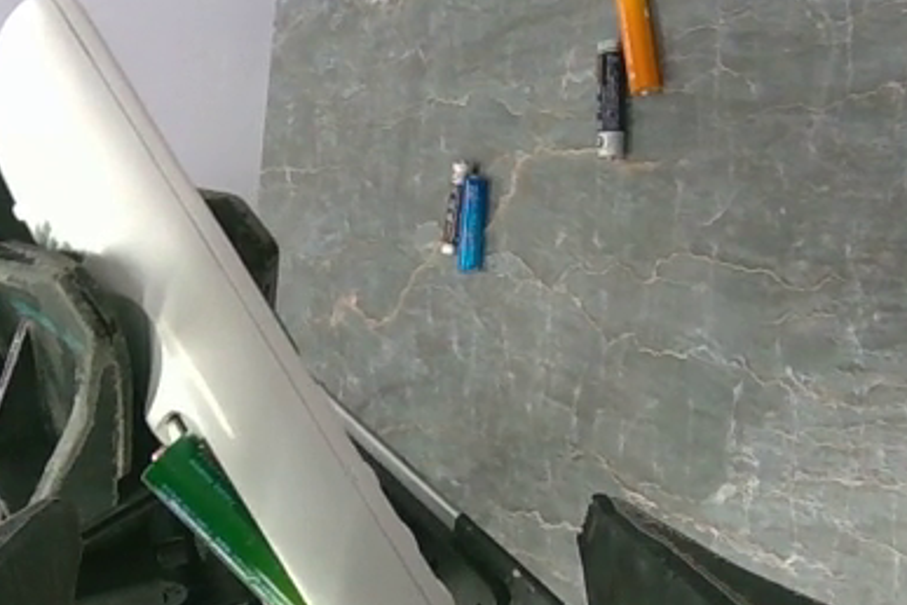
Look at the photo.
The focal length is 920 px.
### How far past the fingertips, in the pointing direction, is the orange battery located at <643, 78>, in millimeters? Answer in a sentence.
It's 212 millimeters.

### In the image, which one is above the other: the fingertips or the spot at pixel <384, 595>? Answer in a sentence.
The fingertips appear above the spot at pixel <384, 595> in the image.

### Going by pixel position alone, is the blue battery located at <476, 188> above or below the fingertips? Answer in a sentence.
The blue battery located at <476, 188> appears above the fingertips in the camera image.

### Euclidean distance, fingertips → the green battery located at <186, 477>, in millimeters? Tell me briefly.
Roughly 24 millimeters.

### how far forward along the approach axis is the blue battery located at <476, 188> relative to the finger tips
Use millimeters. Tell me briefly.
About 258 millimeters.

